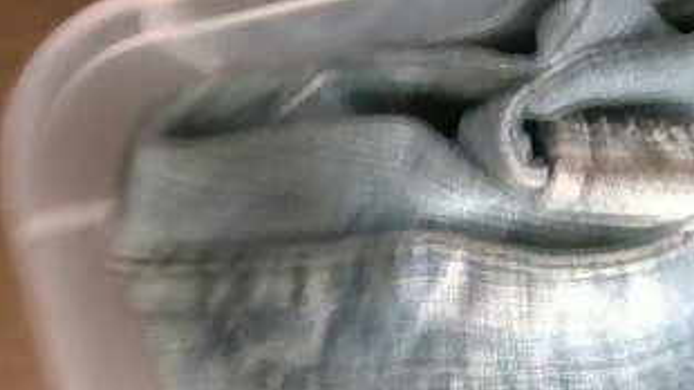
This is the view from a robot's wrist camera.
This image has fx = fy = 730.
distance camera the point at (x=133, y=370)
=> ~12.3cm
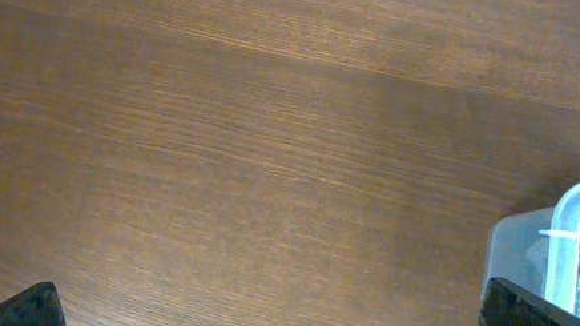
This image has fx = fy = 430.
distance camera the point at (x=433, y=237)
=> ~35.5cm
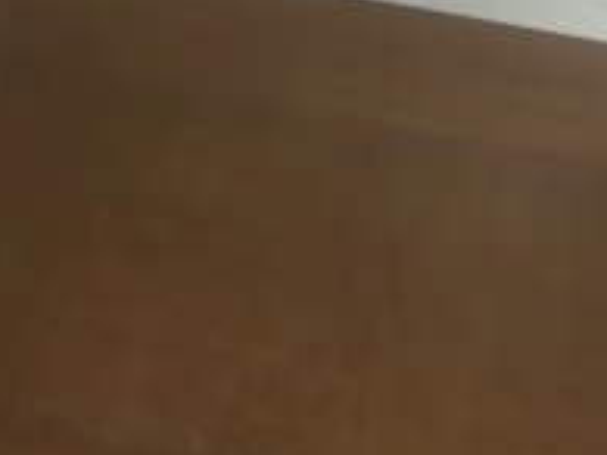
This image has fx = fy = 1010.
distance camera the point at (x=48, y=425)
=> ~34.4cm
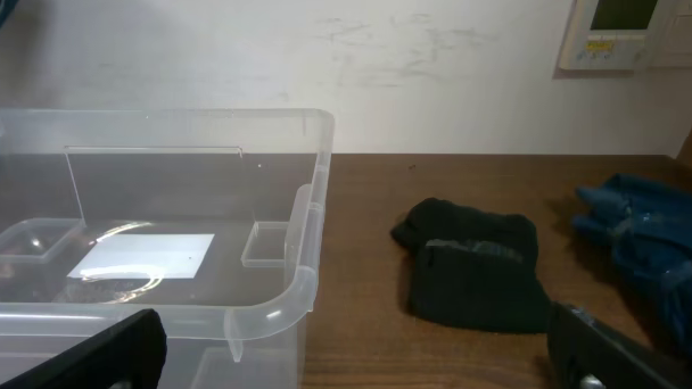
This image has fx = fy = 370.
distance camera the point at (x=615, y=280)
=> ~36.4cm
